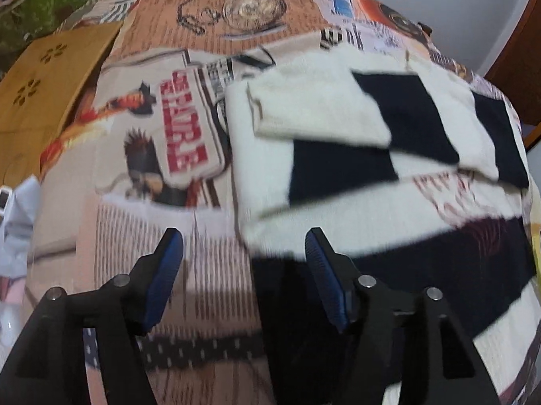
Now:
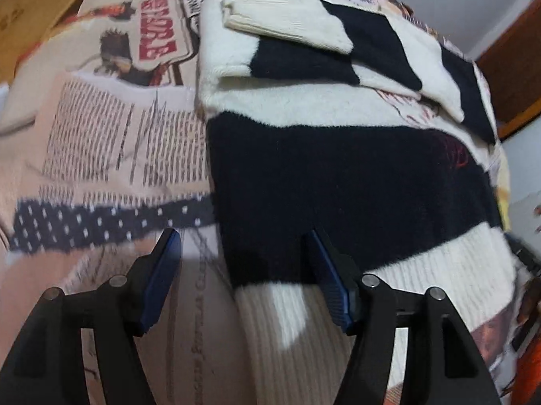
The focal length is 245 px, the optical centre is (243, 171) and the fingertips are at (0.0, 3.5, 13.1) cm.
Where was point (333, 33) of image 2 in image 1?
[370, 122]
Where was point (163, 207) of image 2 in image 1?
[218, 340]
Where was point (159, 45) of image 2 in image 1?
[188, 151]
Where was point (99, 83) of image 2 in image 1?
[134, 209]
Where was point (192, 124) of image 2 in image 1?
[236, 255]
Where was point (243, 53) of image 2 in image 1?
[280, 176]
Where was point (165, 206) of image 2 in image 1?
[219, 339]
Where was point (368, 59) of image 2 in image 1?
[405, 144]
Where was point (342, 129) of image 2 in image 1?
[383, 254]
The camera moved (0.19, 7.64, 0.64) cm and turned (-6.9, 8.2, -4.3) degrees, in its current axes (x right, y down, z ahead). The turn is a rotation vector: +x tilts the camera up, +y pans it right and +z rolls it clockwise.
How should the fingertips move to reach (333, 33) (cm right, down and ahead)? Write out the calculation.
In image 1: (370, 122)
Lens distortion: too large to triangulate
Estimated depth ~ 20.7 cm
Right of the camera ~ 9.1 cm
Down from the camera ~ -14.0 cm
From the fingertips = (right, down, depth) - fingertips = (9.1, -14.0, 20.7) - (0.0, 3.5, 13.1) = (9.1, -17.5, 7.6) cm
Between the fingers? no
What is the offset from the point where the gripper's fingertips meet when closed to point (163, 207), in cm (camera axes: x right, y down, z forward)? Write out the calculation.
In image 1: (218, 340)
Lens distortion: too large to triangulate
Estimated depth ~ 14.1 cm
Right of the camera ~ -4.8 cm
Down from the camera ~ 2.2 cm
From the fingertips = (right, down, depth) - fingertips = (-4.8, 2.2, 14.1) - (0.0, 3.5, 13.1) = (-4.8, -1.3, 1.0) cm
Between the fingers? maybe
